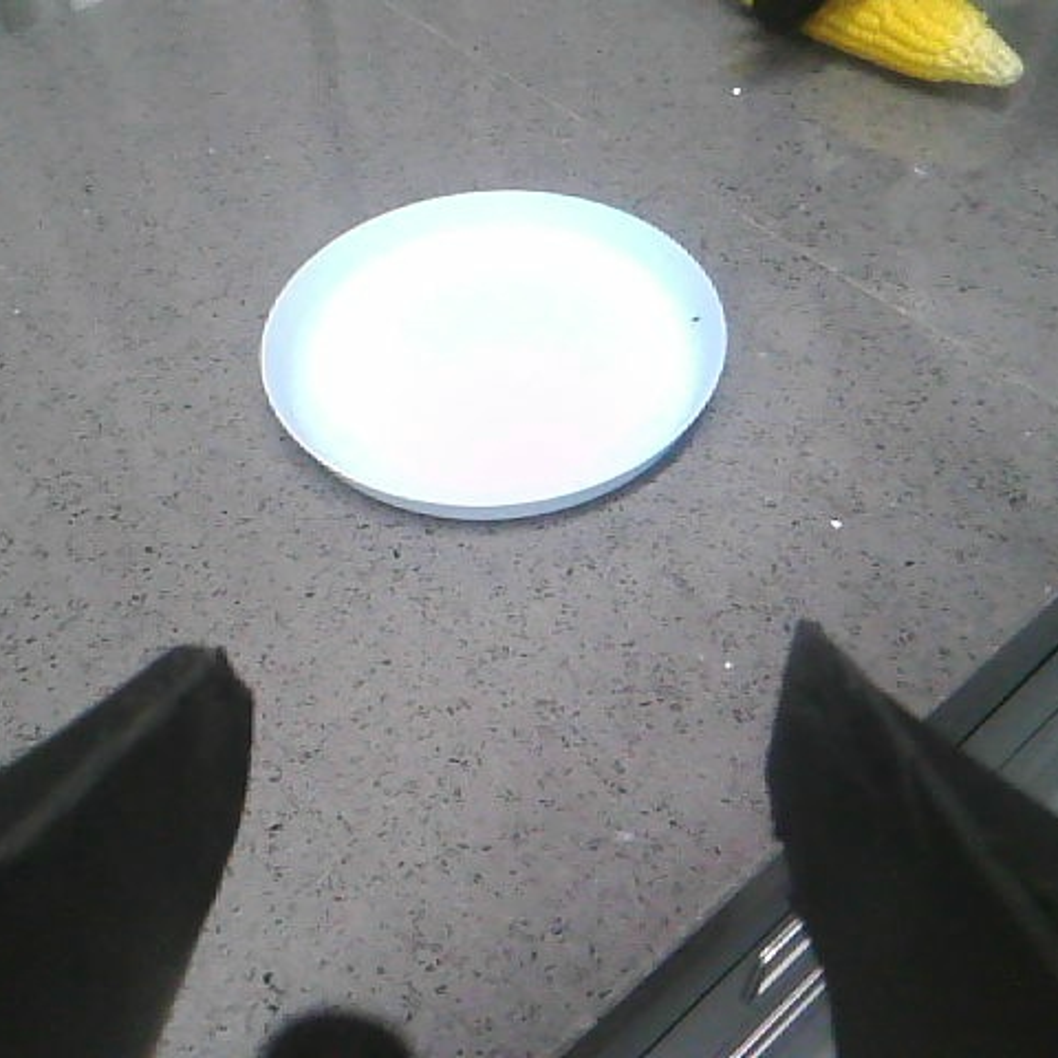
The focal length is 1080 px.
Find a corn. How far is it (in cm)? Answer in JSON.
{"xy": [918, 38], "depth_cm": 54.4}
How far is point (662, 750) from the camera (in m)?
0.330
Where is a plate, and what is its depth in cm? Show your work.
Position in the image: (488, 353)
Endpoints: (263, 355), (724, 355)
Size in the image = 724 − 263 = 461 px
Physical size ≈ 18.1 cm
Depth = focal length × physical size / size in the image = 1080 × 18.1 / 461 = 42.4 cm
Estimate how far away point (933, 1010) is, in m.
0.082
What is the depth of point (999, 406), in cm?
41.5
